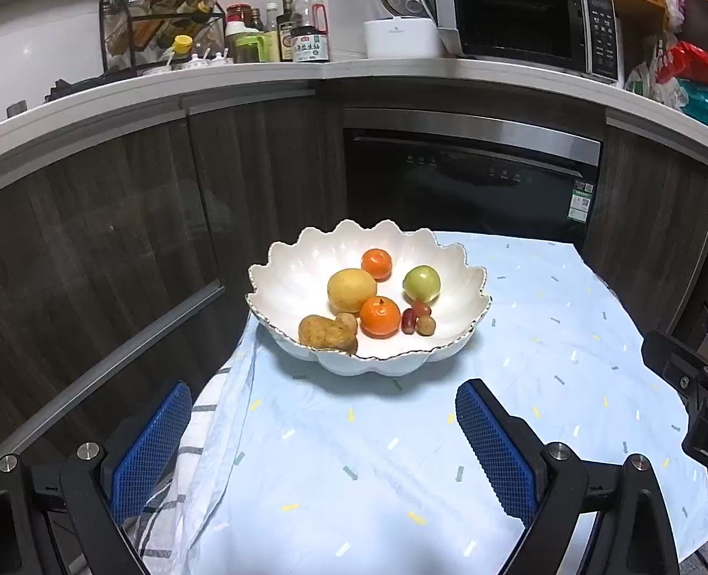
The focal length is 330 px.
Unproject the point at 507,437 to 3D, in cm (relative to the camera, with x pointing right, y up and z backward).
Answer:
(4.3, -4.0, -7.7)

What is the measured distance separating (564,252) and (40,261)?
83.1 centimetres

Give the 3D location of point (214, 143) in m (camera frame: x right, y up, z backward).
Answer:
(-0.231, 0.246, -0.492)

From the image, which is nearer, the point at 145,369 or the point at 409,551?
the point at 409,551

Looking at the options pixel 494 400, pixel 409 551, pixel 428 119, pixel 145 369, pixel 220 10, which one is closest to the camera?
pixel 494 400

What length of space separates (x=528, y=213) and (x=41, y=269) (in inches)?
33.61

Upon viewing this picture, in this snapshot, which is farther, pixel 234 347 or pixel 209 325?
pixel 234 347

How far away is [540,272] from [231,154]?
1.879 ft

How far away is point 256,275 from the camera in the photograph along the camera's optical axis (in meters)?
0.387

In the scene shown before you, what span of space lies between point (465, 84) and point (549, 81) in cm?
17.5

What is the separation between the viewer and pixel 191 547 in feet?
0.568

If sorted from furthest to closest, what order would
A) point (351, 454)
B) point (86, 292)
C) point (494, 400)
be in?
point (86, 292) > point (351, 454) > point (494, 400)

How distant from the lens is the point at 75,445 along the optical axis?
35.8 cm

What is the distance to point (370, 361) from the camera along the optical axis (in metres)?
0.281

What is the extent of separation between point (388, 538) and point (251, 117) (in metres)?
0.651

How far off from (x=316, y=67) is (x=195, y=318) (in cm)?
59.4

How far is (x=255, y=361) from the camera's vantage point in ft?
1.145

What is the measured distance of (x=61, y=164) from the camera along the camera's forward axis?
27.6cm

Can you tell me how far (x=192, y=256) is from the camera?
20.65 inches

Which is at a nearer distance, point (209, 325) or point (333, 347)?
point (333, 347)

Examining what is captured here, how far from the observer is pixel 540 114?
19.95 inches

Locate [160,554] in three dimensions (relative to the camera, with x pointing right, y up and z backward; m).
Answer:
(-0.144, -0.209, -0.162)

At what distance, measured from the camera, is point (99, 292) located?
379 mm
